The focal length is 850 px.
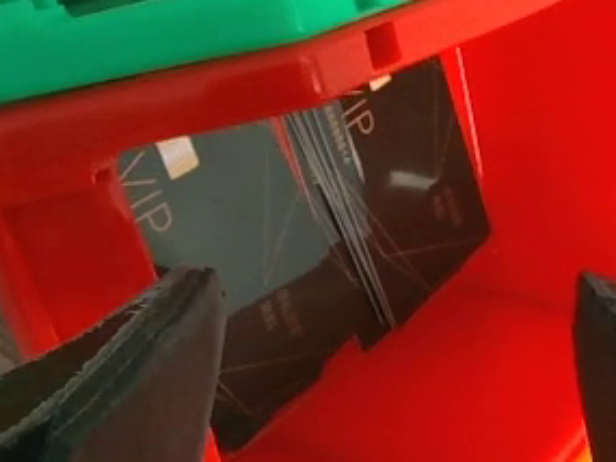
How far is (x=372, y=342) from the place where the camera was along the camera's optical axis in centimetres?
25.6

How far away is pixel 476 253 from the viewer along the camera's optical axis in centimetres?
28.2

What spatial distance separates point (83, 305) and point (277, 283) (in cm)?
8.0

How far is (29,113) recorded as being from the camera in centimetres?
14.2

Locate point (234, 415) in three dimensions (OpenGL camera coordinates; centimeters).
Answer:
(-1.8, -4.7, -22.4)

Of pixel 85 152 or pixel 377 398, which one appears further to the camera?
pixel 377 398

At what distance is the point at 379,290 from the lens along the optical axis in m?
0.254

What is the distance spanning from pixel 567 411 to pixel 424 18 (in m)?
0.114

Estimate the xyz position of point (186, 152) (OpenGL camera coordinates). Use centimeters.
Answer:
(-2.8, 1.9, -20.4)

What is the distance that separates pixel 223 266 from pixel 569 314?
108mm

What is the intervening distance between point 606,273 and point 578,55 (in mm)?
70

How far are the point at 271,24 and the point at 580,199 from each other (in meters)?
0.151

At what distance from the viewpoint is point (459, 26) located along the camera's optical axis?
0.506ft

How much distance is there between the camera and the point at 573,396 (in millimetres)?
216

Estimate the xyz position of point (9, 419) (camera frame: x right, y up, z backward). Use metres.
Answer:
(-0.029, -0.018, -0.088)

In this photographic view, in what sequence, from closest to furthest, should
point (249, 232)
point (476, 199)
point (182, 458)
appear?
point (182, 458), point (249, 232), point (476, 199)

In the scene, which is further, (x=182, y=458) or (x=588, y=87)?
(x=588, y=87)

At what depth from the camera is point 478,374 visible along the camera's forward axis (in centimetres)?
23.4

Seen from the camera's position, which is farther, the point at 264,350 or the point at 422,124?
the point at 422,124

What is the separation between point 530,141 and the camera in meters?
0.256

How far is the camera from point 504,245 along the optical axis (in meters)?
0.282

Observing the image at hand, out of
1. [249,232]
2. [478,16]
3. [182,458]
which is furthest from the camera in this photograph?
[249,232]
